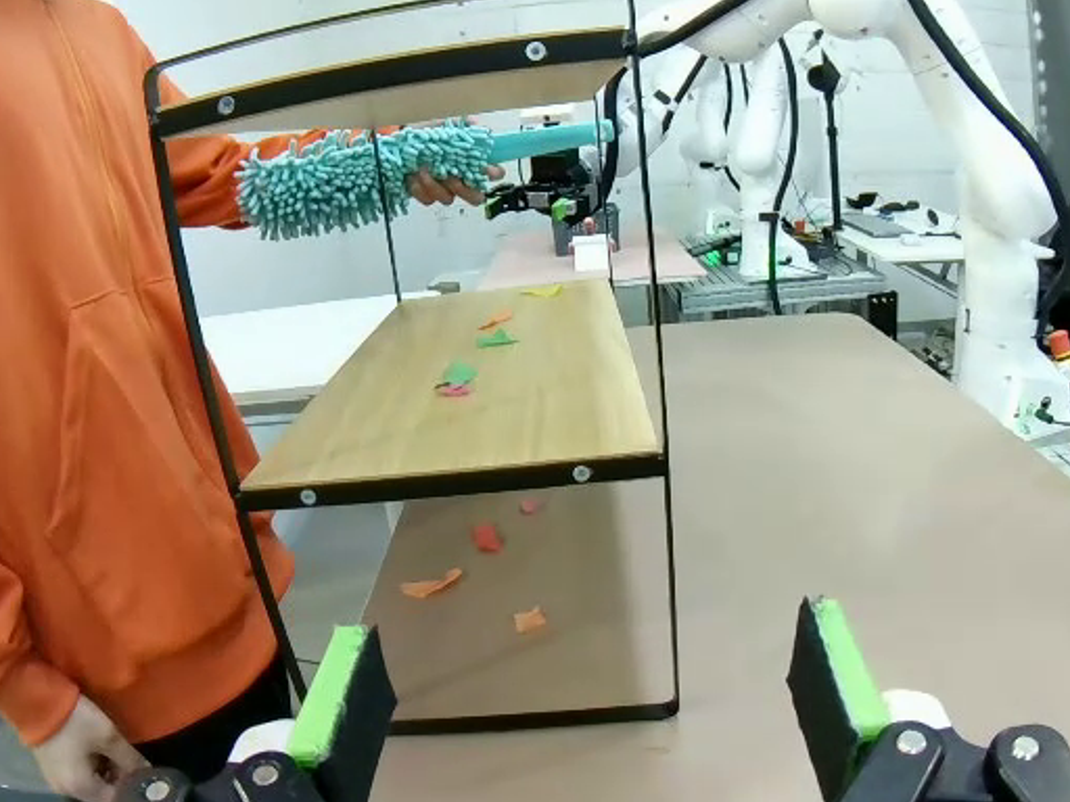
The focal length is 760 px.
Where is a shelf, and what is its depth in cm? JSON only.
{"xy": [467, 414], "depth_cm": 39.6}
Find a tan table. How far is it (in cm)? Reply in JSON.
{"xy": [908, 500], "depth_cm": 56.5}
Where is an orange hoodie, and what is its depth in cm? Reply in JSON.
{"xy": [28, 312], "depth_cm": 37.9}
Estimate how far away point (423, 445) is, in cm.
36.6
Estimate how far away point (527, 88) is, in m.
0.330
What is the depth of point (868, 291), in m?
1.945
